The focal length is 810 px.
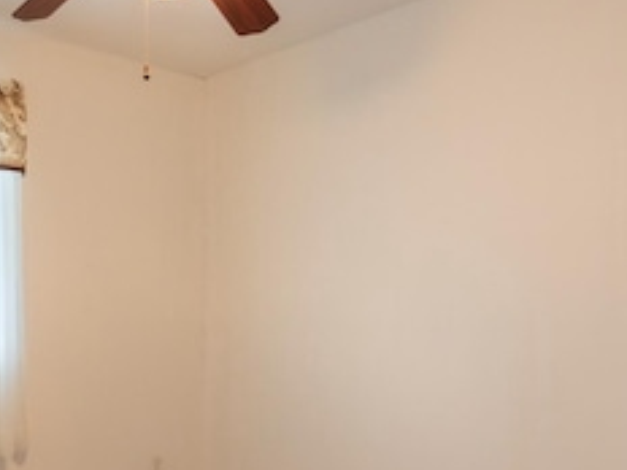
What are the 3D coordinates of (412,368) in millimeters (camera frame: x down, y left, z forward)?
(590, -406, 3601)

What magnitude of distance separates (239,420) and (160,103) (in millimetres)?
1746

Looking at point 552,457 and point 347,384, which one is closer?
point 552,457

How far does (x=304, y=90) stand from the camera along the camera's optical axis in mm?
4153

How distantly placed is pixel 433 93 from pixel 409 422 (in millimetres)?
1409

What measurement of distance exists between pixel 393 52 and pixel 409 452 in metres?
1.76

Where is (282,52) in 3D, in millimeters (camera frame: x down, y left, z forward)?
(-904, 187, 4267)

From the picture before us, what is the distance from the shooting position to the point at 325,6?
3.73 metres

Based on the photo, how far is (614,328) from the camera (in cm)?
310

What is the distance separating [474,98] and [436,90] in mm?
182

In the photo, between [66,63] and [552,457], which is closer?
[552,457]

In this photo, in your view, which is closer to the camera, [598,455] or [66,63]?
[598,455]

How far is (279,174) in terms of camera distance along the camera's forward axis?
422 centimetres

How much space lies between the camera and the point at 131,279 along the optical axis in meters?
4.13

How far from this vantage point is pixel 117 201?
411 centimetres

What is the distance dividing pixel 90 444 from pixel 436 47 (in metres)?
2.43

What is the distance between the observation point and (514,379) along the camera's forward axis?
331 cm

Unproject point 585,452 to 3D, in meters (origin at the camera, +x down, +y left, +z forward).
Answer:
(0.81, -0.97, 3.12)

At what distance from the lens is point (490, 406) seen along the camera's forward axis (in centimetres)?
336

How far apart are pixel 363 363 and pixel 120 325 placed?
4.10 feet

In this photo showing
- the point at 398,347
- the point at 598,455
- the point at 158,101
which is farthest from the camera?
the point at 158,101

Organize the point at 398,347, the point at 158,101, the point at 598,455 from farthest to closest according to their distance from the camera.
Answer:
the point at 158,101
the point at 398,347
the point at 598,455

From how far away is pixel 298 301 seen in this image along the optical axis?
4062mm
